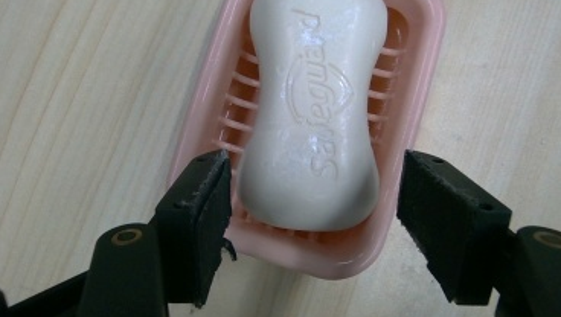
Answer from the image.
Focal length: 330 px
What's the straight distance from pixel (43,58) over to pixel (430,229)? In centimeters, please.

18.7 centimetres

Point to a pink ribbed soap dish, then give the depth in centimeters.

(421,69), 12.3 centimetres

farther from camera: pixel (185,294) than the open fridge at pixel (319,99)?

Open fridge not found

